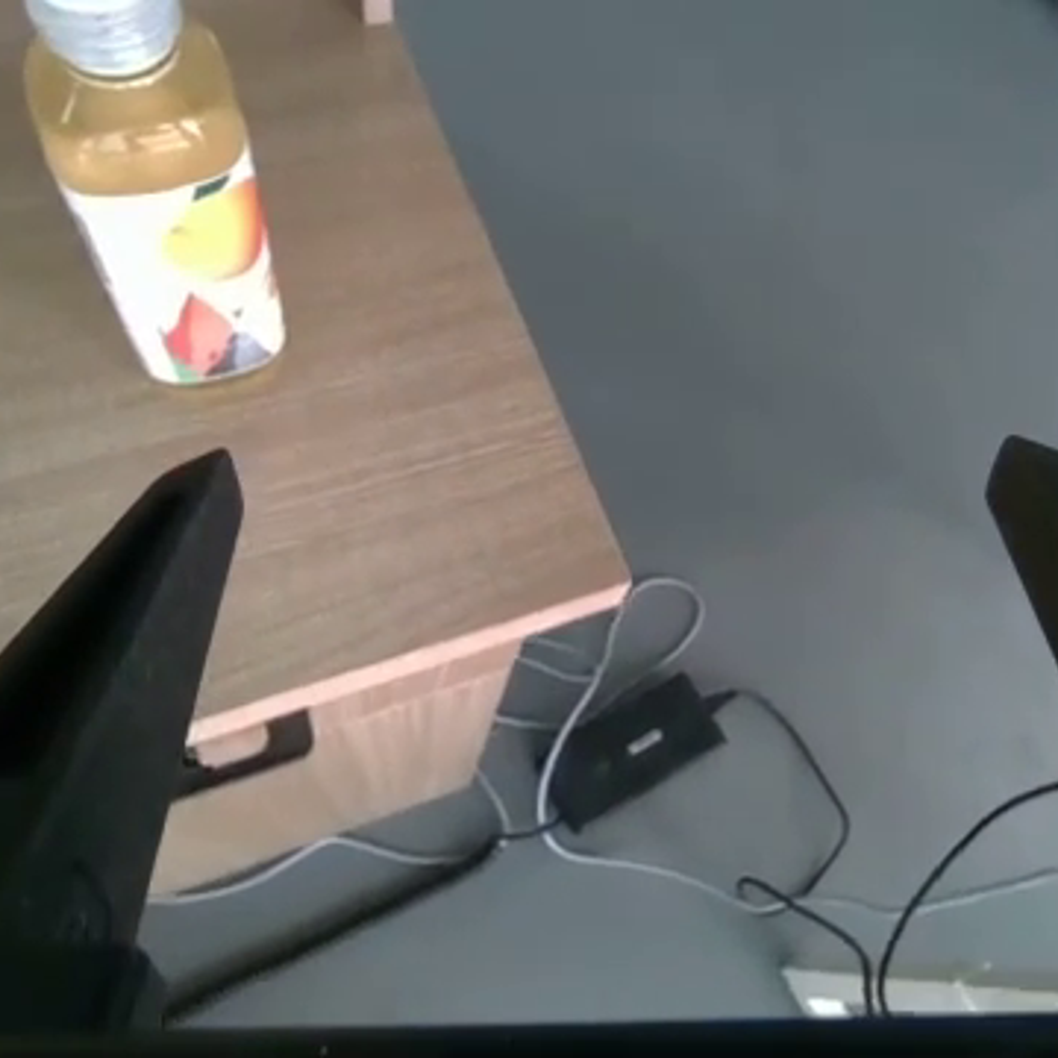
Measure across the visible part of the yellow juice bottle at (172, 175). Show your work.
Actual span ~ 5.9 cm
Edge pixels: (68, 208), (251, 151)
Apparent span = sqrt((251 - 68)**2 + (208 - 151)**2) = 192 px
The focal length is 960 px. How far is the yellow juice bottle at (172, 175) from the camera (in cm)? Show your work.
Depth = focal length * actual span / apparent span = 960 * 5.9 / 192 = 29.5 cm
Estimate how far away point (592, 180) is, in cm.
148.2
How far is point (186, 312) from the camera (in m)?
0.35
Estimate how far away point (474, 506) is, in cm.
39.9
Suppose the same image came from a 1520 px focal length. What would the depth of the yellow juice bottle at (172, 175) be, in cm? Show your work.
Depth = focal length * actual span / apparent span = 1520 * 5.9 / 192 = 46.7 cm
